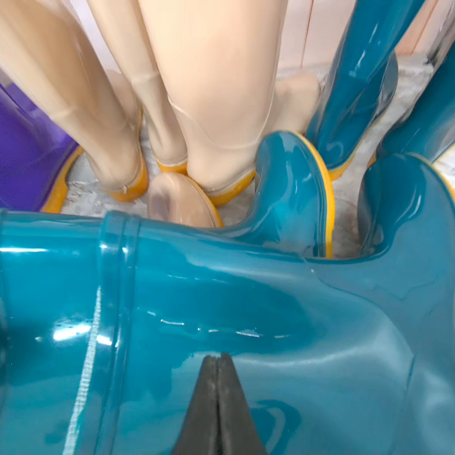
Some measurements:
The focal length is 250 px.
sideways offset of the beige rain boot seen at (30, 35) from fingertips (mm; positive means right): -129
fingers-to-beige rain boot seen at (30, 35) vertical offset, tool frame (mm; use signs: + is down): -118
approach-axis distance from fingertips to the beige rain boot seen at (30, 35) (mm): 143
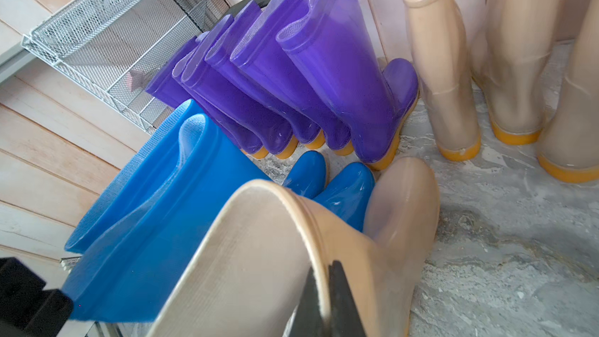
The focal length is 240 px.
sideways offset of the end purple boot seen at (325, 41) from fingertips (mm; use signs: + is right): -4
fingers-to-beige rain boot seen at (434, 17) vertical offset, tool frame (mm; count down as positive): -85
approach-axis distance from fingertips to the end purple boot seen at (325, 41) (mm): 209
